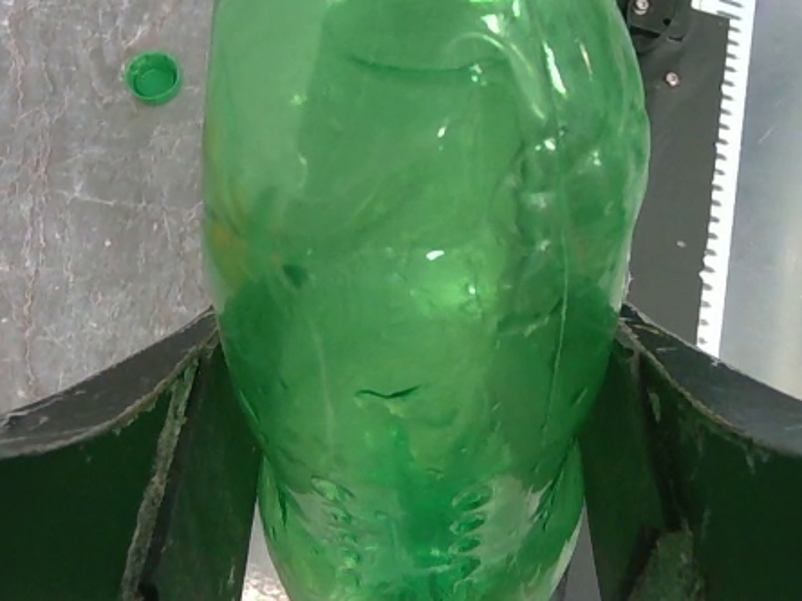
Prompt: I'm curious how wide the green cap is. Tell me briefly.
Response: The span of the green cap from edge to edge is 0.032 m.

Prompt: Let me know the depth of the green cap. Tell me briefly.
Response: The camera sees the green cap at a depth of 0.416 m.

